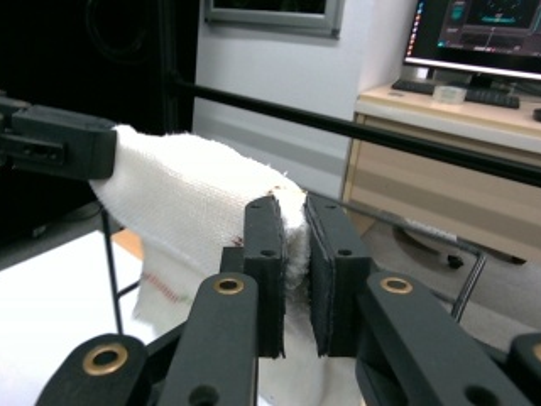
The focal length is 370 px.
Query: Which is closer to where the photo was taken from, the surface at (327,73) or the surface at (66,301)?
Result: surface at (66,301)
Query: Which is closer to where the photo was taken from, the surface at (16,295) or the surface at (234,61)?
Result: surface at (16,295)
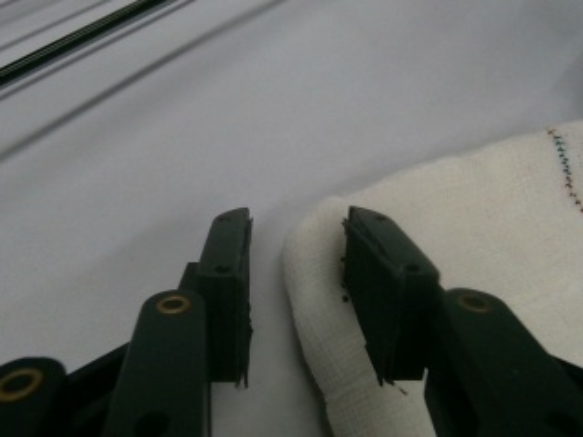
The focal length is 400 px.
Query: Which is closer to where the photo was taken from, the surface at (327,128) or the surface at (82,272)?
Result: surface at (82,272)
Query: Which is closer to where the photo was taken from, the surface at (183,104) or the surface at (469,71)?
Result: surface at (183,104)
